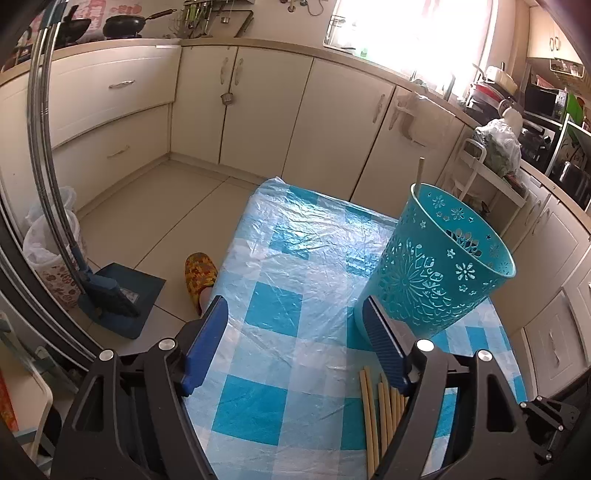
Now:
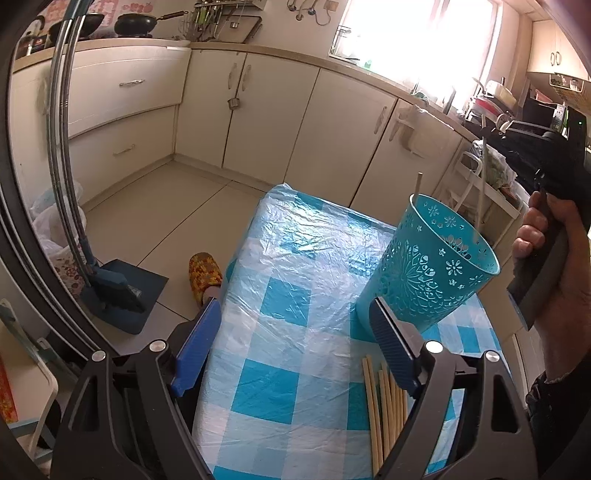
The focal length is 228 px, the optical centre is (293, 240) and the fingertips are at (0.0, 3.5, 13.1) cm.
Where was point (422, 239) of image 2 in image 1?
[427, 237]
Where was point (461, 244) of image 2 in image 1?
[470, 239]
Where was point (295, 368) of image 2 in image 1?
[283, 384]
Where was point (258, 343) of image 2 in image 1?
[241, 357]
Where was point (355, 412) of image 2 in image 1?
[351, 431]
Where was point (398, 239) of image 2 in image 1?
[399, 236]
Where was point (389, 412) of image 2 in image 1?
[388, 426]
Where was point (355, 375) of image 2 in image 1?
[352, 390]
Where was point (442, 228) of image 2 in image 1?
[449, 221]
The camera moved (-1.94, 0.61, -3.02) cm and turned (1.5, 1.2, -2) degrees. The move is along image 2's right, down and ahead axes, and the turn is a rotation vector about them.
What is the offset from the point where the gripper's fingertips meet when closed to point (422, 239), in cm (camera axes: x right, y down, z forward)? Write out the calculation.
In image 1: (427, 237)
Lens distortion: too large to triangulate
Depth by eye ~ 17.5 cm
Right of the camera ~ 11.2 cm
Down from the camera ~ -0.1 cm
Offset = (right, down, depth) - fingertips = (11.2, -0.1, 17.5) - (0.0, 3.5, 13.1) = (11.2, -3.6, 4.4) cm
Would the fingertips close on that exact spot? no
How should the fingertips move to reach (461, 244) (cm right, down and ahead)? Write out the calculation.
In image 1: (470, 239)
Lens distortion: too large to triangulate
Depth by eye ~ 23.8 cm
Right of the camera ~ 21.8 cm
Down from the camera ~ 0.6 cm
Offset = (right, down, depth) - fingertips = (21.8, 0.6, 23.8) - (0.0, 3.5, 13.1) = (21.8, -2.9, 10.7) cm
Would the fingertips close on that exact spot? no
